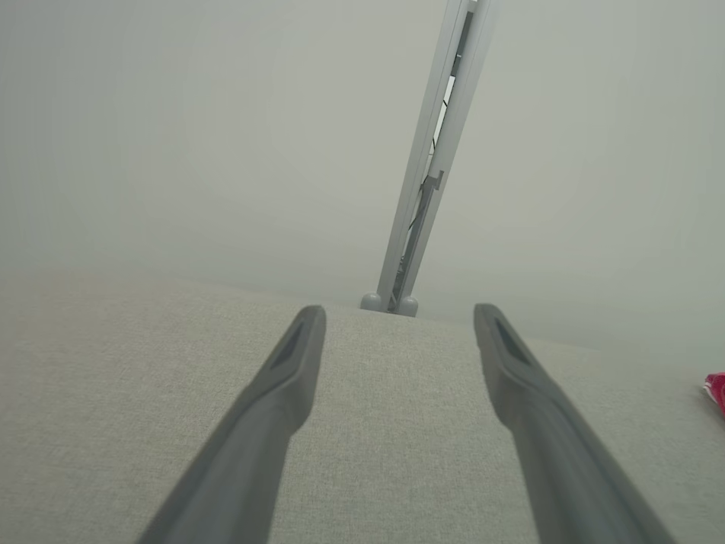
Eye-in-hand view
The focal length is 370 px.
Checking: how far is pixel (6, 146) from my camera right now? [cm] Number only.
62.1
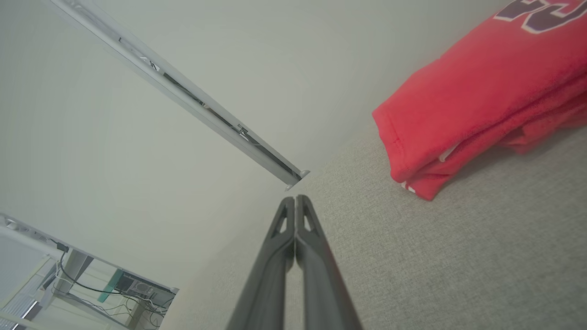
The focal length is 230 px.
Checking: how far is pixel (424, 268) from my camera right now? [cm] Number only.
17.0
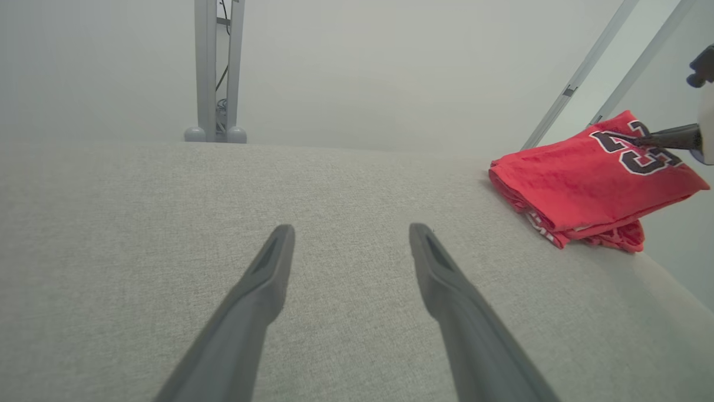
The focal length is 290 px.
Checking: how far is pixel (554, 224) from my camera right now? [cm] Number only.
33.8
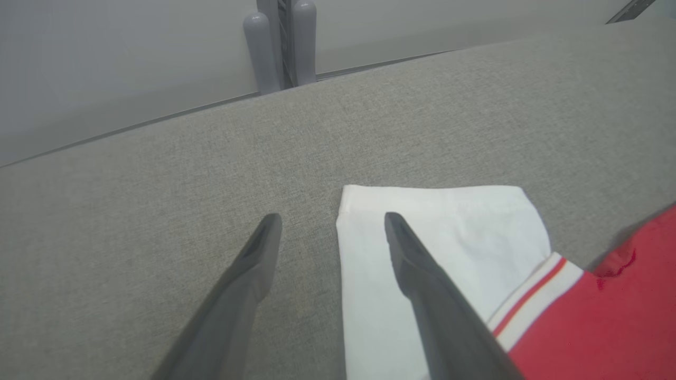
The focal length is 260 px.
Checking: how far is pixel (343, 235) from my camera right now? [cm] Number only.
15.5
